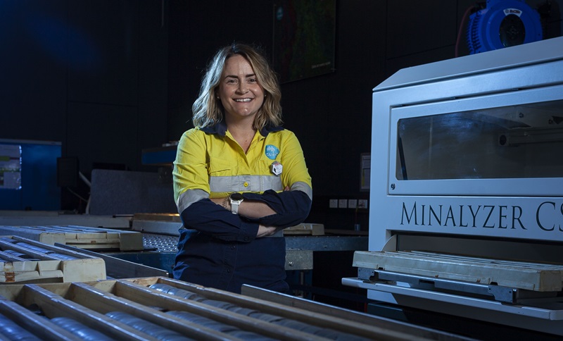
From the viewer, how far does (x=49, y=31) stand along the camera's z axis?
6480 millimetres

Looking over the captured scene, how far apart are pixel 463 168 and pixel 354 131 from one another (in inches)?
92.5

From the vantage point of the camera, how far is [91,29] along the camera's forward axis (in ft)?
22.0

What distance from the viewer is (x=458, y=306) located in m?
1.79

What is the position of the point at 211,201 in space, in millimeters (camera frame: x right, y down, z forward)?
(-190, 83, 1692)

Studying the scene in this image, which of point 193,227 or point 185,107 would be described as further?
point 185,107

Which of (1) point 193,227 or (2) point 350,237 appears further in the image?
(2) point 350,237

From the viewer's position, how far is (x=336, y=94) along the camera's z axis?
450 centimetres

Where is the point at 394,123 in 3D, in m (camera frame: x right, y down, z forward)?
(0.38, -0.16, 2.12)

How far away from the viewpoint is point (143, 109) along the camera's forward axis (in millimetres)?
6973

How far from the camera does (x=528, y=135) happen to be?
1.79m

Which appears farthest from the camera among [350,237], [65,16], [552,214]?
[65,16]

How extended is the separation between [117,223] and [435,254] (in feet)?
7.59

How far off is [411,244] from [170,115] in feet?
17.4

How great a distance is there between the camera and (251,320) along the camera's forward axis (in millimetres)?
710

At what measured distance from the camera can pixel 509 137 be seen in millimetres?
1837

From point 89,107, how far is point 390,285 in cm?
546

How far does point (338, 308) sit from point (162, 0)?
6.82 m

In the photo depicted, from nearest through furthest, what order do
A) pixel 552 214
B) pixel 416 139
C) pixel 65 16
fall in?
pixel 552 214
pixel 416 139
pixel 65 16

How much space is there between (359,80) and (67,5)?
3.79 metres

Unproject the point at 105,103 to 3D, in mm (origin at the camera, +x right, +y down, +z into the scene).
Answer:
(-1904, -729, 6750)

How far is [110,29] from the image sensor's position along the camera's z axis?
6.79 meters

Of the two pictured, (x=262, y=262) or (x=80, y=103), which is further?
(x=80, y=103)
